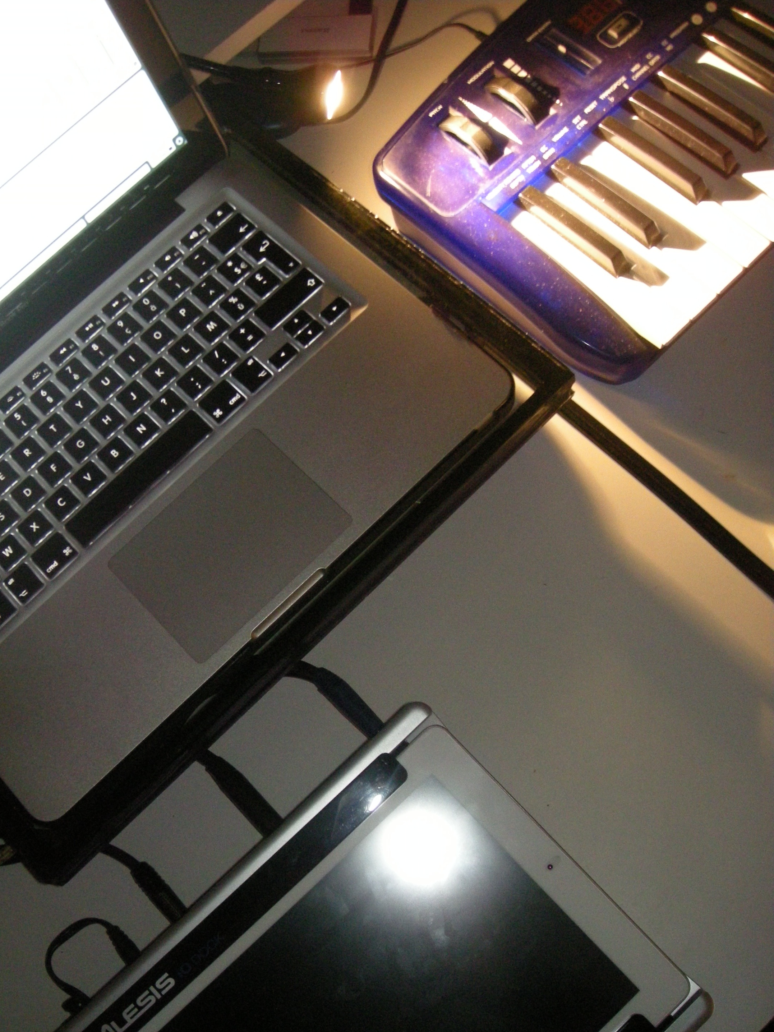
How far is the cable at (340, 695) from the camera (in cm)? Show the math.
Endpoints: (297, 663), (380, 728)
Actual size ≈ 5.7 cm
Size in pixels = √((380 - 297)² + (728 - 663)²) = 105 px
Focal length ≈ 1180 px
Distance from the camera = focal length × actual size / size in pixels = 1180 × 5.7 / 105 = 64.1 cm
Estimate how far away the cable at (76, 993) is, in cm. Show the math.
Endpoints: (62, 1006), (132, 940)
Actual size ≈ 5.1 cm
Size in pixels = √((132 - 62)² + (1006 - 940)²) = 96 px
Distance from the camera = focal length × actual size / size in pixels = 1180 × 5.1 / 96 = 62.7 cm
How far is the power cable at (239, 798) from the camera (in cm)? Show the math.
Endpoints: (203, 750), (275, 829)
Actual size ≈ 5.7 cm
Size in pixels = √((275 - 203)² + (829 - 750)²) = 107 px
Distance from the camera = focal length × actual size / size in pixels = 1180 × 5.7 / 107 = 62.9 cm
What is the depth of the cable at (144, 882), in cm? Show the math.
Endpoints: (110, 844), (181, 917)
Actual size ≈ 5.3 cm
Size in pixels = √((181 - 110)² + (917 - 844)²) = 102 px
Distance from the camera = focal length × actual size / size in pixels = 1180 × 5.3 / 102 = 61.3 cm
